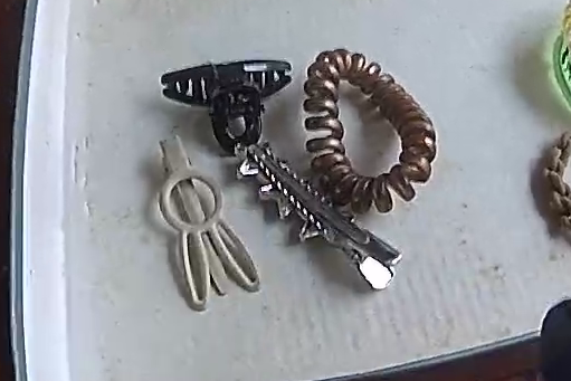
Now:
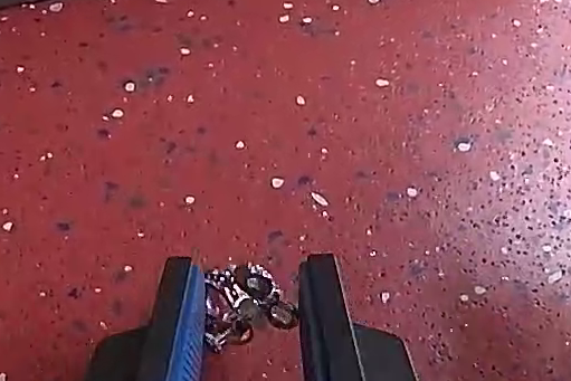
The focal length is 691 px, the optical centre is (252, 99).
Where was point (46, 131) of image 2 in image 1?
out of view
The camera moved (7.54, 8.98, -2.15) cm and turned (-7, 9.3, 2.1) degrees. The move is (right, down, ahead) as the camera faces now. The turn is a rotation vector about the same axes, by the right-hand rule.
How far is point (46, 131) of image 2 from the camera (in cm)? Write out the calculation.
Same point in image 1: out of view, so can't triangulate
Depth ≈ 17.6 cm
